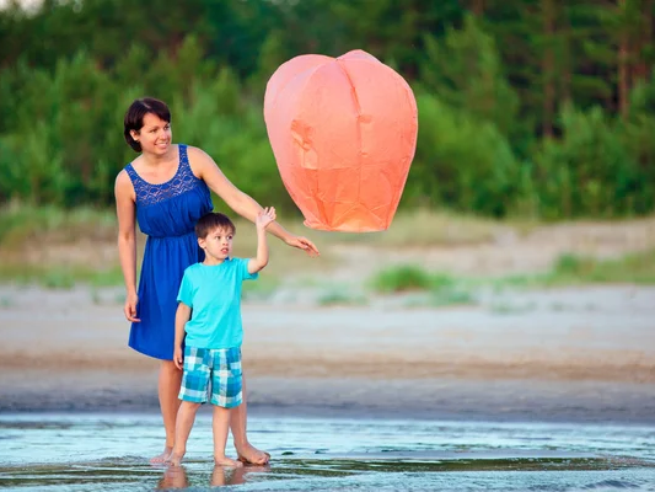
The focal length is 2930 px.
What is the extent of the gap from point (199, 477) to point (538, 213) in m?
36.6

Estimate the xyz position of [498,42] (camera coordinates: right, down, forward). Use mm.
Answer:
(4276, -5091, 73426)

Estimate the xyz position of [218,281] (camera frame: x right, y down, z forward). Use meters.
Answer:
(-0.46, 0.15, 12.42)

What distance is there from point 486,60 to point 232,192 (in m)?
53.4

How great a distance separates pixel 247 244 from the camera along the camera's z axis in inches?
1638

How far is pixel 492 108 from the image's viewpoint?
64928mm

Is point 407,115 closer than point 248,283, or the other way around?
point 407,115

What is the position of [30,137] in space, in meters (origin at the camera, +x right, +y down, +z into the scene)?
(-5.20, -1.90, 51.36)

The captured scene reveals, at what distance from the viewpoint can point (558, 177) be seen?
49.7m

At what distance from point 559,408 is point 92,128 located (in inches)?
1392

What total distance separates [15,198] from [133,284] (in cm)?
3557

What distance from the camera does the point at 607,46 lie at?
217 ft

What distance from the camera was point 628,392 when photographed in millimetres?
19370

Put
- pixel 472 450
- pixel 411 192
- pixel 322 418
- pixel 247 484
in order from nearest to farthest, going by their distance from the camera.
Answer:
pixel 247 484, pixel 472 450, pixel 322 418, pixel 411 192

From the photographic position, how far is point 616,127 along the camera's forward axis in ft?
177

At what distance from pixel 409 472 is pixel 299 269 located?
2597 centimetres

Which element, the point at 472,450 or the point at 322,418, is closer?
the point at 472,450

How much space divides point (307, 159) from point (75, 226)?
105 feet

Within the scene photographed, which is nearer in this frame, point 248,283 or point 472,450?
point 472,450

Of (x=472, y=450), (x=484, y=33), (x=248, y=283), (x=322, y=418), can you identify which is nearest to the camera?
(x=472, y=450)

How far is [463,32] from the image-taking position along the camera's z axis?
6912cm

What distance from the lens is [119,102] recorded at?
53.4 metres

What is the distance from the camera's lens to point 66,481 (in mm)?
12206
